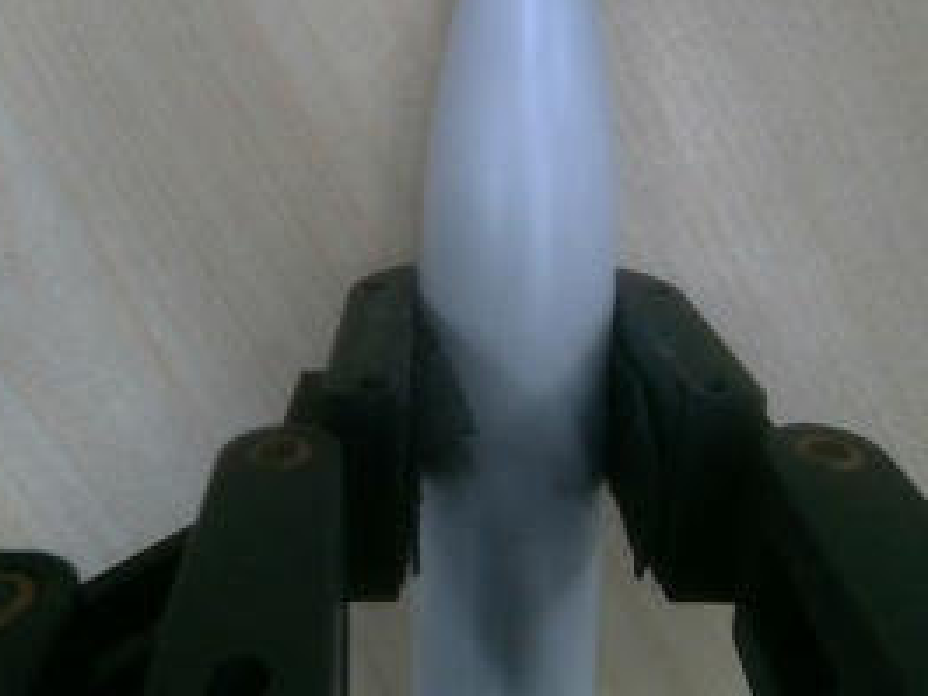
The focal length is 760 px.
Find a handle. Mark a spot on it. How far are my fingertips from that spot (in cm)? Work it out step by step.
Where the fingertips would meet: at (496, 320), depth ≈ 11.2 cm
Handle: at (520, 190), depth ≈ 7.9 cm
Forward = object depth - fingertip depth = 7.9 - 11.2 = -3.3 cm
Right of the fingertips ≈ 0.0 cm
Down from the fingertips ≈ -1.5 cm
Straight-line distance = √(forward² + right² + down²) = √((-3.3)² + 0.0² + (-1.5)²) = 3.6 cm
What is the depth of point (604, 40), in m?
0.098
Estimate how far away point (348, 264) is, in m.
0.111
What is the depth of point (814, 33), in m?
0.106
